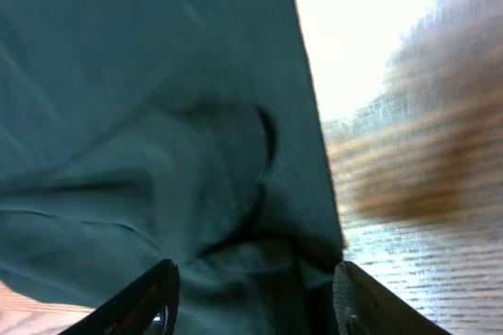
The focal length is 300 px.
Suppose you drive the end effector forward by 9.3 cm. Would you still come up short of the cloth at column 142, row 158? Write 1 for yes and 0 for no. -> 0
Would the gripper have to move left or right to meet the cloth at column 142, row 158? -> Looks like left.
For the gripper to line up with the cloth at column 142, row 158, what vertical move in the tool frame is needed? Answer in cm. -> A correction of 1.0 cm up.
